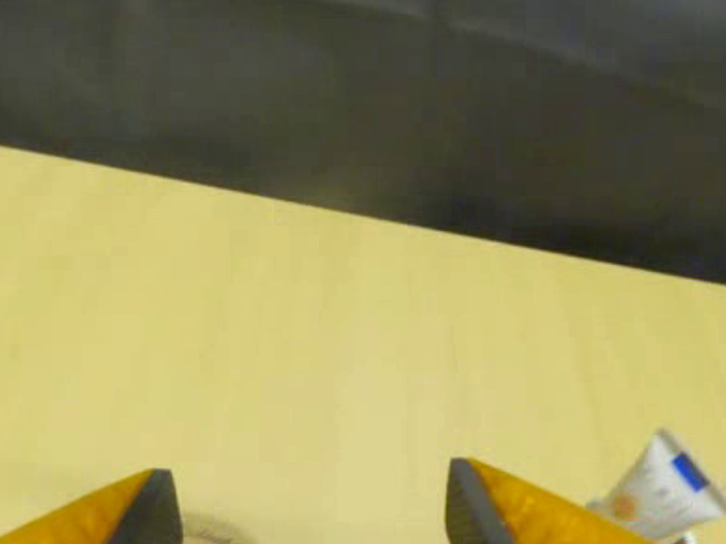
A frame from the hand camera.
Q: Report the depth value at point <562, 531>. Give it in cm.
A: 11 centimeters
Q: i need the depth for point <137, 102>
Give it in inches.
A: 24 inches
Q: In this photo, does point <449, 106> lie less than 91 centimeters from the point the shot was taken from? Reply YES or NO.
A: YES
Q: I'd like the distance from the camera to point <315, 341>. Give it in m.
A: 0.44 meters
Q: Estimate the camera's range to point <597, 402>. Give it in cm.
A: 45 centimeters
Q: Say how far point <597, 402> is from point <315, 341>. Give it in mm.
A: 240 millimeters
